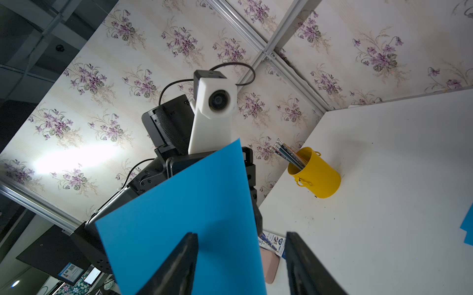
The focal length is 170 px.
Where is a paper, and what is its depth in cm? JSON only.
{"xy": [142, 238], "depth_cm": 9.9}
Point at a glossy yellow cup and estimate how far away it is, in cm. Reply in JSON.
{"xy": [319, 177], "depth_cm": 44.9}
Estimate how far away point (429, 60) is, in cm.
38.2
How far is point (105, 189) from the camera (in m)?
0.692
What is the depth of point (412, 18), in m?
0.350
